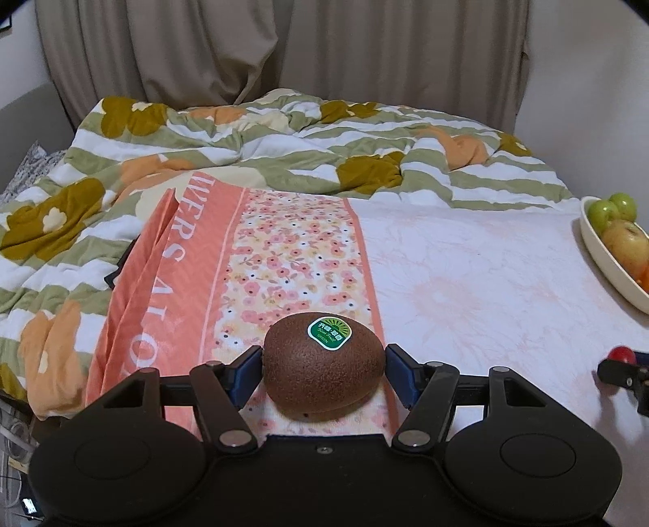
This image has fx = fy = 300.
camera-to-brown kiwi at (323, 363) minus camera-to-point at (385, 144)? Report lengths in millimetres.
-639 mm.

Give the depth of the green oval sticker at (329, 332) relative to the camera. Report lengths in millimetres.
138 mm.

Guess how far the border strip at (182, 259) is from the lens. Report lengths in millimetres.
232 mm.

